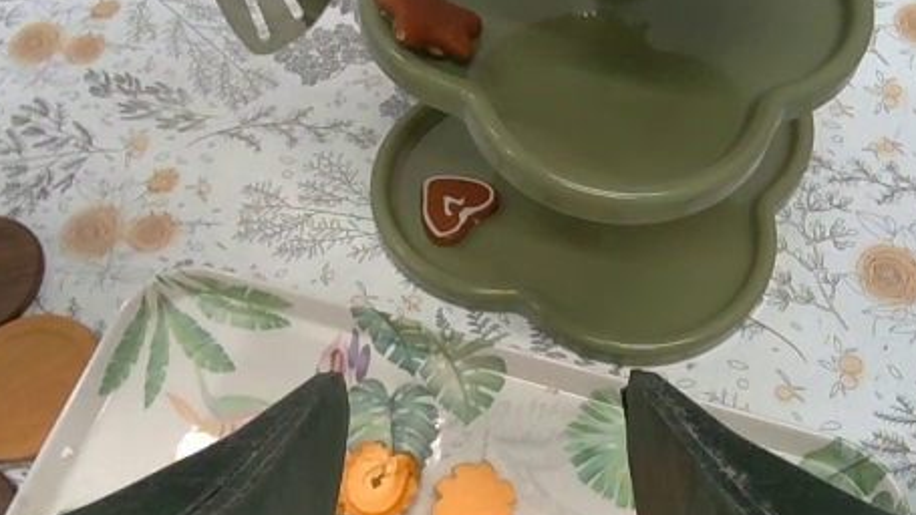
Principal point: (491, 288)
1. Please state where the brown star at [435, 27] is relative to the camera as three numbers (x, y, z) in m, using axes x right, y down, z forward.
[-0.025, -0.116, 0.351]
